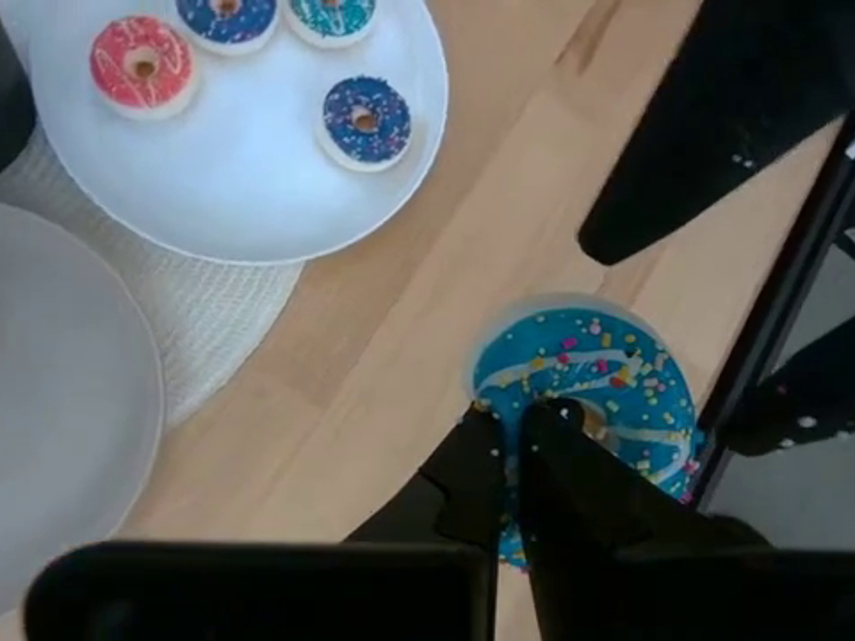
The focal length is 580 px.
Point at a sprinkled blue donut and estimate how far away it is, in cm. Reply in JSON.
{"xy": [364, 95], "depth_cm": 29.6}
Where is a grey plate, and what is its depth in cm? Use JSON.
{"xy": [4, 479], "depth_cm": 25.8}
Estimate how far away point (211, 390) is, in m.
0.285
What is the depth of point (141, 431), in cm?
26.7
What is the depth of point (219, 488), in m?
0.282
